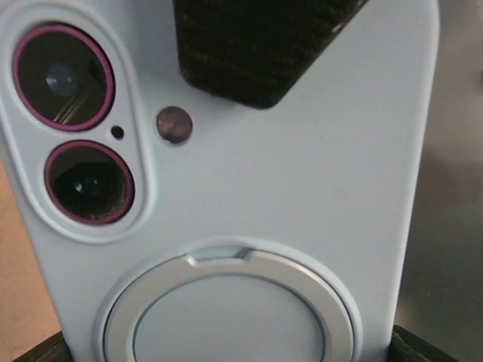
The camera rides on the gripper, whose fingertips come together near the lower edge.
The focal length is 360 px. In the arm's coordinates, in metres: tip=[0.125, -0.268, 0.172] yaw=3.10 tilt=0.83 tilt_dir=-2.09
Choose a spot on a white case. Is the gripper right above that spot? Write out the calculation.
White case: pixel (226, 313)
Spot straight below the gripper: (231, 347)
Error right in the picture ≈ -0.010 m
Error up in the picture ≈ 0.009 m
Picture right, in the arm's axes = (cos(yaw), sin(yaw)) = (cos(3.10), sin(3.10)) = (-0.999, 0.042)
Picture up, in the arm's axes = (-sin(yaw), cos(yaw)) = (-0.042, -0.999)
Move = error right × picture right + error up × picture up = -0.010 × (-0.999, 0.042) + 0.009 × (-0.042, -0.999) = (0.010, -0.009) m
New position = tip + move = (0.125, -0.268) + (0.010, -0.009) = (0.135, -0.277) m
Length of the move = √(0.010² + (-0.009)²) = 0.013 m
Lined up (within 0.02 m)? 0.013 < 0.02, so yes
